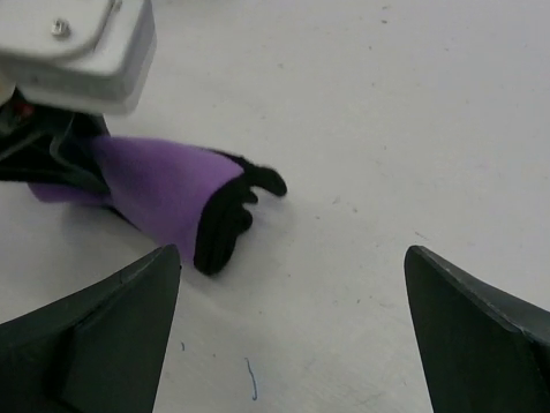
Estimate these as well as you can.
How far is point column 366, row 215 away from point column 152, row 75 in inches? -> 9.1 inches
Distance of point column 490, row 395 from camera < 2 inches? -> no
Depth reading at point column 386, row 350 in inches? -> 10.2 inches
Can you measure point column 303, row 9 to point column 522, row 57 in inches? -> 8.6 inches
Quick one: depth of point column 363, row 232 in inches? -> 12.0 inches
